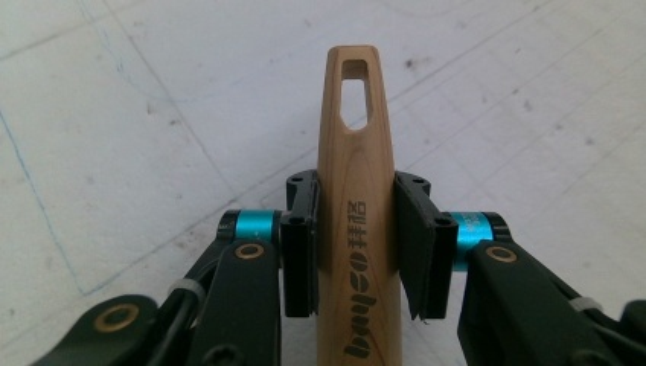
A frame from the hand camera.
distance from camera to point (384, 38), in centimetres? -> about 17.2cm
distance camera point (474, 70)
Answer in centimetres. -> about 16.5cm
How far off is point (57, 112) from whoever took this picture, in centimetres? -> about 15.0cm
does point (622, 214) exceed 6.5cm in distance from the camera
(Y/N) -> Y
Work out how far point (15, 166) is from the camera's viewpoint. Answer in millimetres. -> about 139mm
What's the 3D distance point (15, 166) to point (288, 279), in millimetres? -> about 142mm
